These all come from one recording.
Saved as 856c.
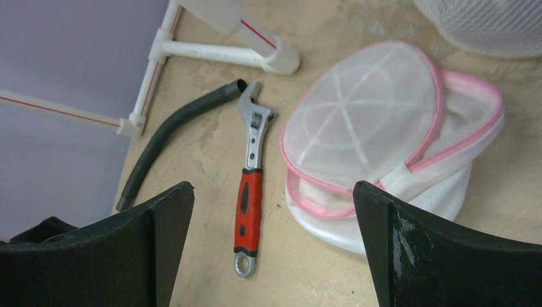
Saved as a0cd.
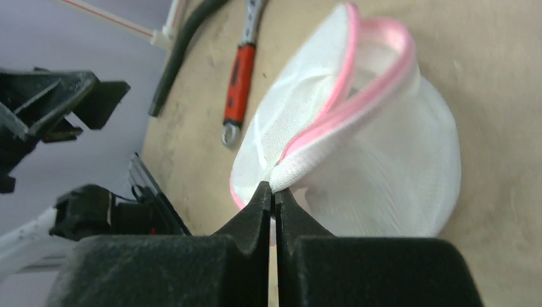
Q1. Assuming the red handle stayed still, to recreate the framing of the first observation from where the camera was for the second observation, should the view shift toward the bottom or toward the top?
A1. Toward the top.

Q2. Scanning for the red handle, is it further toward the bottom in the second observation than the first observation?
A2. No.

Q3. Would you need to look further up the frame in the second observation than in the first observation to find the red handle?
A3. Yes.

